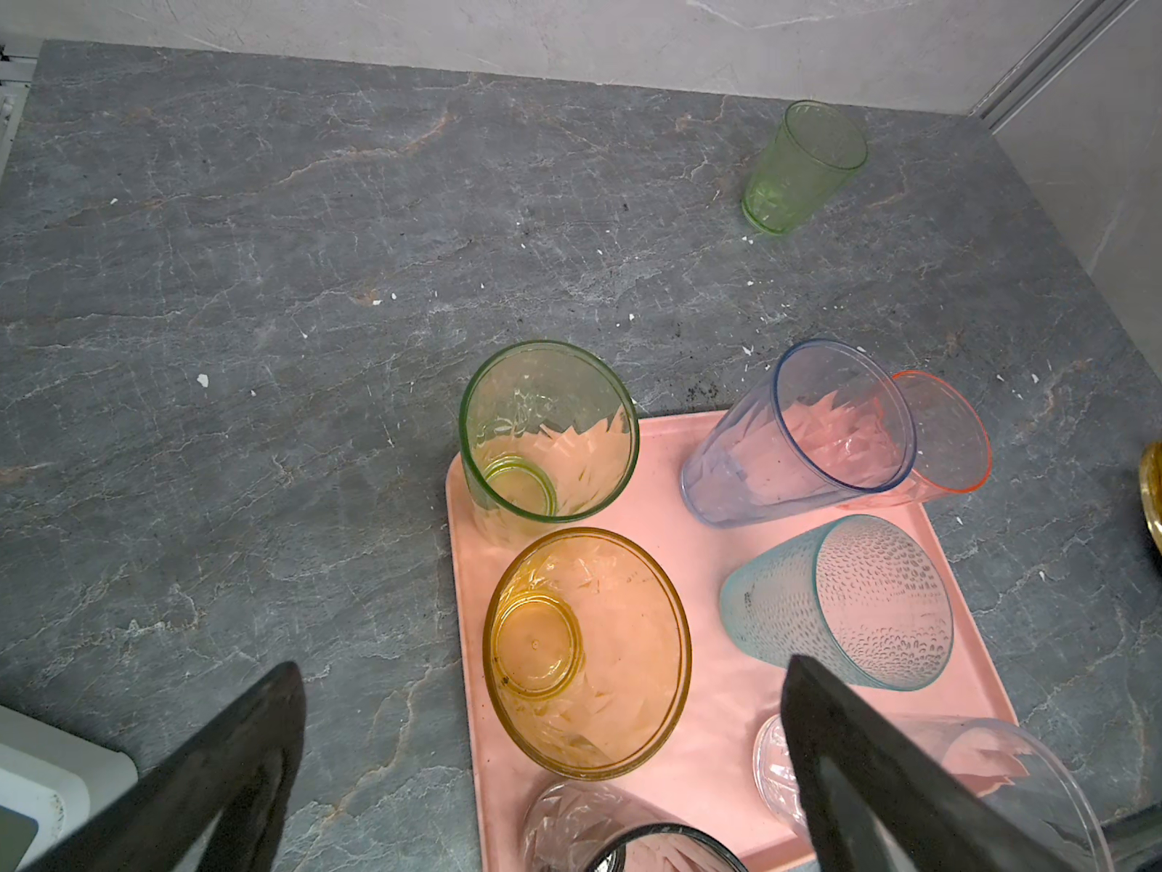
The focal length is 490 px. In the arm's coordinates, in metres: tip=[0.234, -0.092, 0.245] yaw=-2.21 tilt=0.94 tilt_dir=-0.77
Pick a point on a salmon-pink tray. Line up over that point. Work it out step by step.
Salmon-pink tray: at (695, 779)
Where the gripper would land: (496, 685)
Error right in the picture ~ 0.139 m
Error up in the picture ~ -0.053 m
Picture right, in the arm's axes = (cos(yaw), sin(yaw)) = (cos(-2.21), sin(-2.21)) = (-0.597, -0.803)
Picture up, in the arm's axes = (-sin(yaw), cos(yaw)) = (0.803, -0.597)
Move = error right * picture right + error up * picture up = 0.139 * (-0.597, -0.803) + (-0.053) * (0.803, -0.597) = (-0.126, -0.080) m
New position = tip + move = (0.234, -0.092) + (-0.126, -0.080) = (0.108, -0.172) m
Length of the move = sqrt((-0.126)**2 + (-0.080)**2) = 0.149 m
Already lined up (within 0.02 m)? 0.149 >= 0.02, so no
